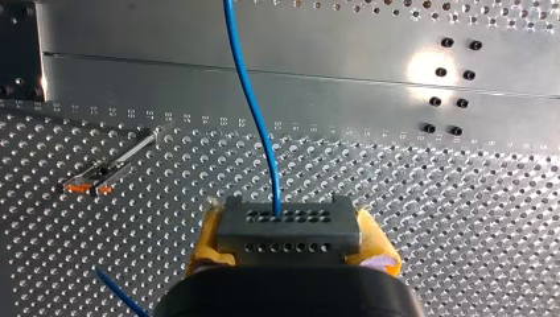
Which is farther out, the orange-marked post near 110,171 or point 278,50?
The farther one is point 278,50.
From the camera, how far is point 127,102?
Depth: 42.9 centimeters.
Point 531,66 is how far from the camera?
The depth is 42.1 centimeters.
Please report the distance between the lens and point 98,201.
Roughly 46.4 centimeters from the viewpoint.
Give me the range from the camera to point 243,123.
Maybe 43.7 centimeters.
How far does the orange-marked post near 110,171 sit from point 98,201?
Best guess: 16.6 centimeters.
